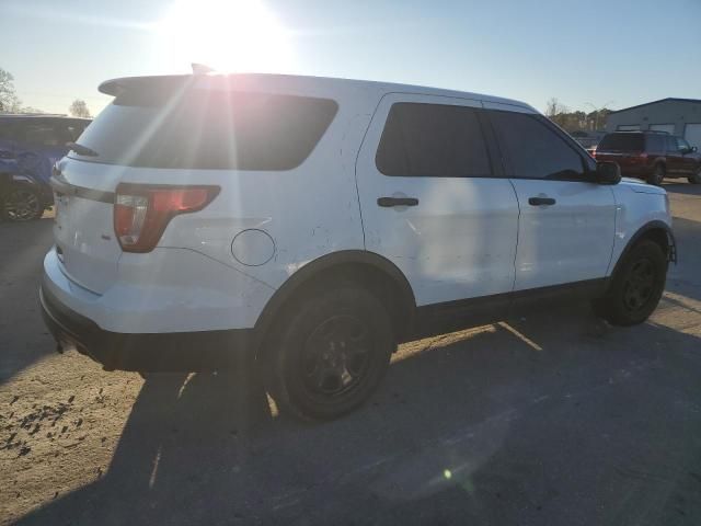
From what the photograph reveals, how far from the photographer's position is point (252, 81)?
8.31ft

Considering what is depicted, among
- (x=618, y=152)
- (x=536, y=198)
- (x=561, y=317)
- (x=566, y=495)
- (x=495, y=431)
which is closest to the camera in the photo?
(x=566, y=495)

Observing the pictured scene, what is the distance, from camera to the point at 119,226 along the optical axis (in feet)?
7.44

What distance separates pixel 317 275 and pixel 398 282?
52 cm

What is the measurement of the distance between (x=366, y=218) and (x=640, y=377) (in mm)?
2414

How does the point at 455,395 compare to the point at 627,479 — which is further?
the point at 455,395

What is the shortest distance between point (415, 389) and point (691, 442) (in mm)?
1571

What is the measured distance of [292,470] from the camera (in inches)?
100.0

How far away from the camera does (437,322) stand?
10.6 ft

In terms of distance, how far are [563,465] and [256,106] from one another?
238 centimetres

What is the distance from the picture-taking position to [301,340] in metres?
2.70

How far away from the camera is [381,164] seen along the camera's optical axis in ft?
9.30

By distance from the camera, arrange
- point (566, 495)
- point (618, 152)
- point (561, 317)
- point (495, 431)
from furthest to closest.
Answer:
point (618, 152), point (561, 317), point (495, 431), point (566, 495)

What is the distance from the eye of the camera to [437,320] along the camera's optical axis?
3.22 meters

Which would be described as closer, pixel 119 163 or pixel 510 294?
pixel 119 163

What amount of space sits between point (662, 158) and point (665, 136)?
114cm

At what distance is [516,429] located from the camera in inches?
116

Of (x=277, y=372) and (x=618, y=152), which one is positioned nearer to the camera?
(x=277, y=372)

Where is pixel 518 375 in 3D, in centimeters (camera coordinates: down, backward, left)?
(80, -366, -120)

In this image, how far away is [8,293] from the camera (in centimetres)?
507

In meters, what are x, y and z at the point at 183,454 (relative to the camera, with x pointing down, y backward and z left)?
(0.99, -2.65, 0.86)

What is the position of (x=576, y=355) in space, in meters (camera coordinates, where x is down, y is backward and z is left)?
(0.73, -4.02, -1.77)

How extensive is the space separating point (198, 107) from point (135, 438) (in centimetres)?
177
